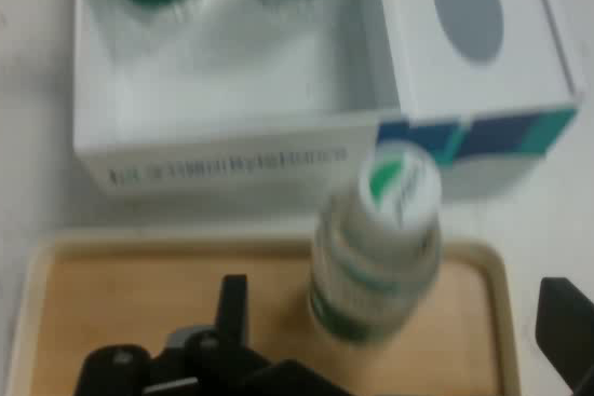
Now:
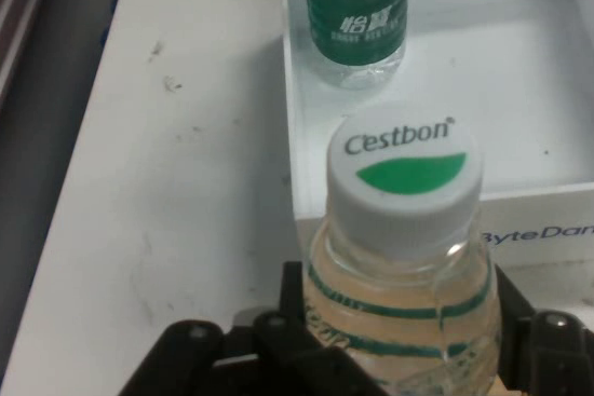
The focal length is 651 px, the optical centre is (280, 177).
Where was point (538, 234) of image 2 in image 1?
[274, 161]
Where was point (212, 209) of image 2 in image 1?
[30, 135]
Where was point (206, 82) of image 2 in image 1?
[29, 17]
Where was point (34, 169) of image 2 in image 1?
out of view
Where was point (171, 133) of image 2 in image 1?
out of view
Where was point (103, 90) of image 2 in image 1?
out of view
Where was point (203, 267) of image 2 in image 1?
[21, 185]
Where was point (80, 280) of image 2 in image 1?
out of view
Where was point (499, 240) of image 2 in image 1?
[246, 165]
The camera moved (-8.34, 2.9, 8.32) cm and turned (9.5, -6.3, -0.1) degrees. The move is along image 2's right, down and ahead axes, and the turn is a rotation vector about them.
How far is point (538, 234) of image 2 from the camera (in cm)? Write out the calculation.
In image 1: (274, 161)
Lens distortion: small
Without the rotation = (274, 161) rotated by (-9.5, 6.3, 0.1) degrees = (346, 270)
Parallax in x = 346 - 538 = -192 px
Pixels from centre = 346 - 280 = 66 px
Depth = (focal length × move right - pixels from centre × move ahead) / parallax = (651 × (-8.34) - 66 × 8.32) / (-192) = (-5429.34 - 549.12) / (-192) = -5978.46 / (-192) = 31.1 cm
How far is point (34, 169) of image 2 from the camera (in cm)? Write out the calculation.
In image 1: out of view, so can't triangulate
Depth ≈ 61.4 cm
